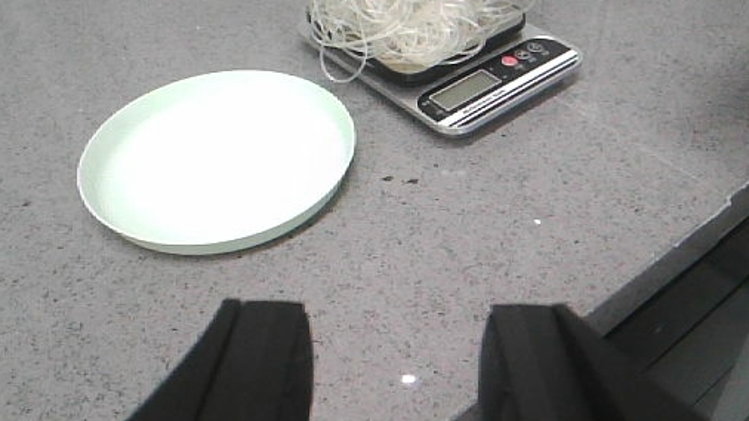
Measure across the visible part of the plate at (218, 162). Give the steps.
True size ≈ 18.0 cm
Edge pixels: (77, 183), (354, 143)
Size in the image = √((354 − 77)² + (183 − 143)²) = 280 px
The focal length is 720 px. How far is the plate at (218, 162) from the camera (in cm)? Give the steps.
Distance = focal length × true size ÷ size in the image = 720 × 18.0 ÷ 280 = 46.3 cm
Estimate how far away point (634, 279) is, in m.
0.419
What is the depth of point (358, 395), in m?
0.368
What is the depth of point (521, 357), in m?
0.100
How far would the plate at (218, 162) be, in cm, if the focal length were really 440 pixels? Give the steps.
Distance = focal length × true size ÷ size in the image = 440 × 18.0 ÷ 280 = 28.3 cm
